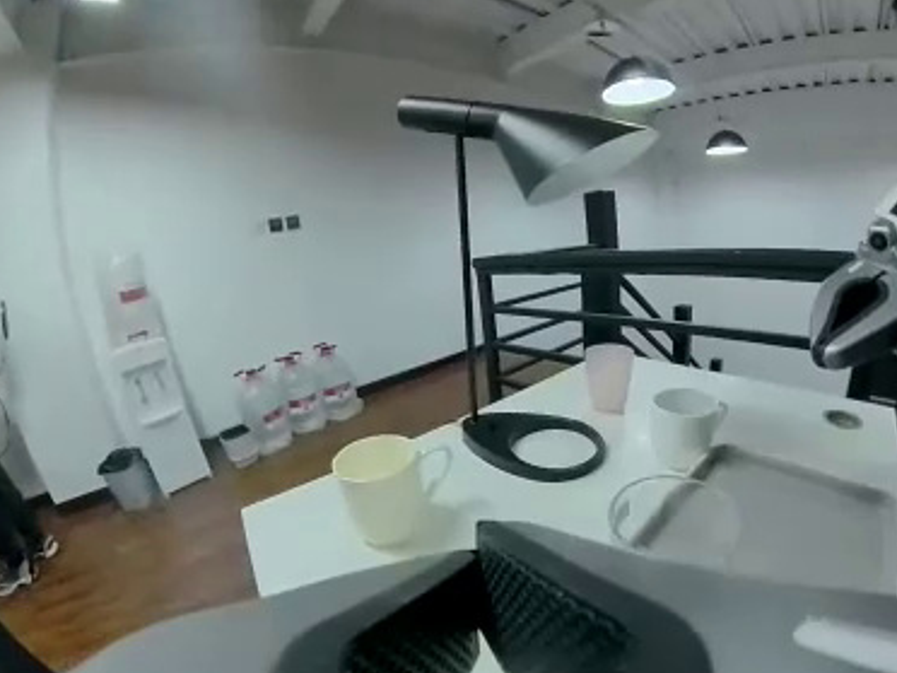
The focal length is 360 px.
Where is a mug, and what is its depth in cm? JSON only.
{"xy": [382, 488], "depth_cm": 32.4}
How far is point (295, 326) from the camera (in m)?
2.27
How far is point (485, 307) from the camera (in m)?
1.66
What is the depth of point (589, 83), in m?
3.46
